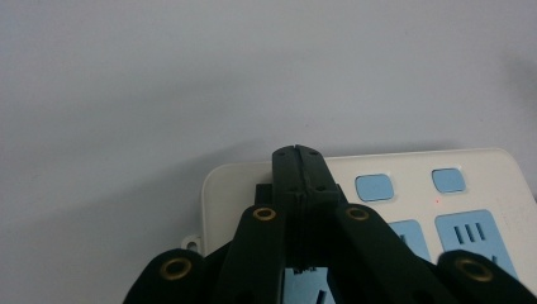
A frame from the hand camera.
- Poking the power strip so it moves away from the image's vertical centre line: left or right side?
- left
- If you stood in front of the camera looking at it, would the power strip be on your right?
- no
